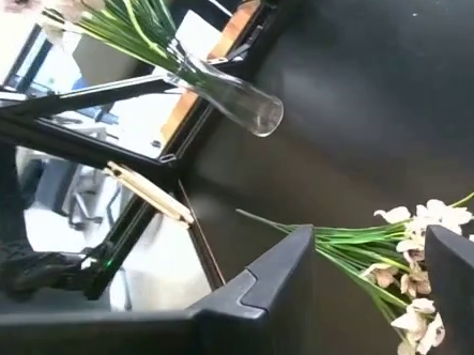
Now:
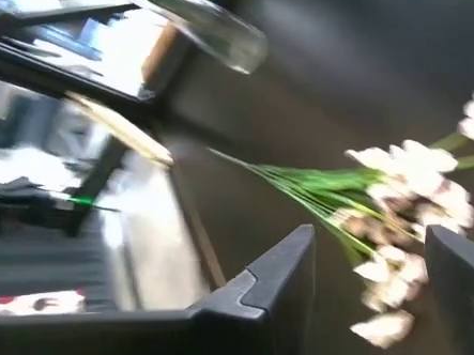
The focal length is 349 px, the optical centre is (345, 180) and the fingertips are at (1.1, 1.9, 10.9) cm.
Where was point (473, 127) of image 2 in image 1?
out of view
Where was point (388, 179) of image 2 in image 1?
[411, 234]
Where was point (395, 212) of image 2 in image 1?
[419, 263]
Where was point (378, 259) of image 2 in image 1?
[407, 309]
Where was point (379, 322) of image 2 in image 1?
out of view
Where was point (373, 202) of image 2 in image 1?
[399, 255]
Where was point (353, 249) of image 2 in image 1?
[380, 299]
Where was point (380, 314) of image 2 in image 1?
out of view
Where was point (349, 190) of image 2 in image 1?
[375, 246]
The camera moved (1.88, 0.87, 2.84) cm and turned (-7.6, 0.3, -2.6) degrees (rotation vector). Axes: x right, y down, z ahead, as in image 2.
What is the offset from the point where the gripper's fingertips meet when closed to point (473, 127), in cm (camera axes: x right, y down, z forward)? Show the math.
In image 1: out of view, so can't triangulate
Estimated depth ~ 25.5 cm
Right of the camera = (x - centre x) * depth / focal length = (473 - 345) * 25.5 / 349 = 9.4 cm
Down from the camera = (y - centre y) * depth / focal length = (127 - 180) * 25.5 / 349 = -3.9 cm
Offset = (right, down, depth) - fingertips = (9.4, -3.9, 25.5) - (1.1, 1.9, 10.9) = (8.3, -5.8, 14.6) cm
Between the fingers? no
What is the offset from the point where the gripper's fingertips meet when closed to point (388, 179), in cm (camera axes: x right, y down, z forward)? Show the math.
In image 1: (411, 234)
Lens distortion: small
Without the rotation = (411, 234) rotated by (7.6, -0.3, 2.6) degrees = (407, 190)
Parallax in x = 407 - 388 = 19 px
Pixels from centre = 407 - 345 = 62 px
Depth = (focal length * move right - pixels from centre * move ahead) / parallax = (349 * 1.88 - 62 * 2.84) / 19 = (656.12 - 176.08) / 19 = 480.04 / 19 = 25.3 cm
Right of the camera = (x - centre x) * depth / focal length = (388 - 345) * 25.3 / 349 = 3.1 cm
Down from the camera = (y - centre y) * depth / focal length = (179 - 180) * 25.3 / 349 = -0.1 cm
Offset = (right, down, depth) - fingertips = (3.1, -0.1, 25.3) - (1.1, 1.9, 10.9) = (2.0, -2.0, 14.4) cm
Between the fingers? no
